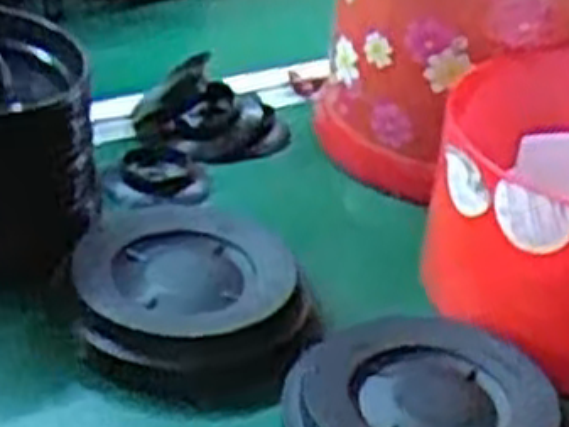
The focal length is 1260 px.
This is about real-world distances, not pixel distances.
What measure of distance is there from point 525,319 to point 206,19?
1.587 ft

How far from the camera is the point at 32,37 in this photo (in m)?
0.650

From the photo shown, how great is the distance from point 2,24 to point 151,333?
0.616 feet

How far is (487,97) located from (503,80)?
12mm

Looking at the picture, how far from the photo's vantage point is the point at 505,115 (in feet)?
2.244

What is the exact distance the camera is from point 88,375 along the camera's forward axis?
56.4 cm

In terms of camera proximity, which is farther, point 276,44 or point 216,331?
point 276,44

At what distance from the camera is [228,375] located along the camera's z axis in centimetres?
58.1

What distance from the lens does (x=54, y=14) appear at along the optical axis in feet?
2.799

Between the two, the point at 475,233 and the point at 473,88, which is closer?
the point at 475,233

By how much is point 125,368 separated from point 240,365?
0.174 ft

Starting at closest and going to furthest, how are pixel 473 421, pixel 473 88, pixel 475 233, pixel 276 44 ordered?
pixel 473 421
pixel 475 233
pixel 473 88
pixel 276 44

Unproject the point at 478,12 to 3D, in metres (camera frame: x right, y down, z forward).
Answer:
(0.107, -0.111, 0.699)

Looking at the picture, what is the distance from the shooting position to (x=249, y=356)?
1.901 ft

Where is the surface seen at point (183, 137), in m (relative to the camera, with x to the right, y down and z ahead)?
(-0.062, -0.046, 0.762)

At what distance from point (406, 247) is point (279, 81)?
6.35 inches

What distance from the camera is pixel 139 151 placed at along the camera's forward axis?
74.4cm

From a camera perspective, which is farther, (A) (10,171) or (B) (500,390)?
(A) (10,171)

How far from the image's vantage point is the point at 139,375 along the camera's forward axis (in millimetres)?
572

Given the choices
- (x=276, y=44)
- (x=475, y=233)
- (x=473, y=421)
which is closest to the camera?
(x=473, y=421)

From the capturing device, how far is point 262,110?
77.9 centimetres

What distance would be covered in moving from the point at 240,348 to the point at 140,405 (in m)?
0.052

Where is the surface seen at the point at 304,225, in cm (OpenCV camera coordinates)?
(1.2, 0.7, 71.9)
